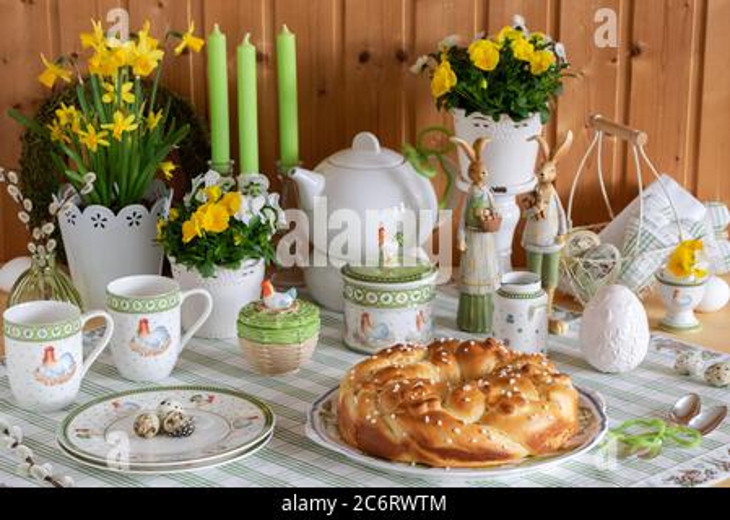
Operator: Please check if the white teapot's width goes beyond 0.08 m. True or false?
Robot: True
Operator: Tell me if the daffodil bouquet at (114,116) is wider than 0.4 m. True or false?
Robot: False
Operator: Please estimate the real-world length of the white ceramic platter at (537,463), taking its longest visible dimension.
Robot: around 0.30 m
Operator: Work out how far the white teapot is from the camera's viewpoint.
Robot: Maybe 2.47 m.
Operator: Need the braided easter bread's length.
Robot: 0.23 m.
